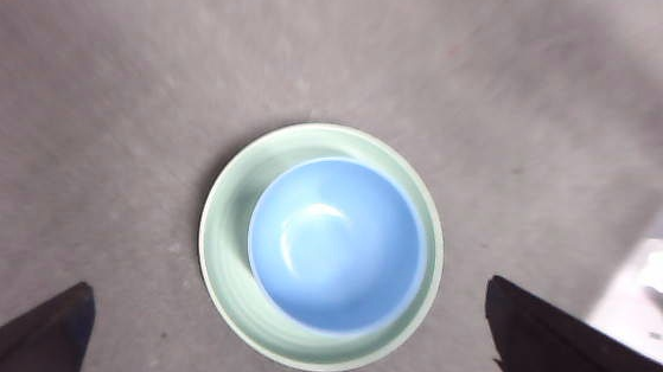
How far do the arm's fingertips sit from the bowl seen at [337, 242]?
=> The distance from the fingertips to the bowl seen at [337, 242] is 34.1 cm.
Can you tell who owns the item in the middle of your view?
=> No, I can't tell.
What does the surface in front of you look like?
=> It is a plain grey surface with a few small specks.
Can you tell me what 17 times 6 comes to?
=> 17 times 6 is 102.
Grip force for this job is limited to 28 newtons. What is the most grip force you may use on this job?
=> I may use up to 28 newtons of grip force.
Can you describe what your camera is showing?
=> A blue bowl sits inside a wider, pale green dish on a grey surface, with dark gripper fingers at the lower edges.
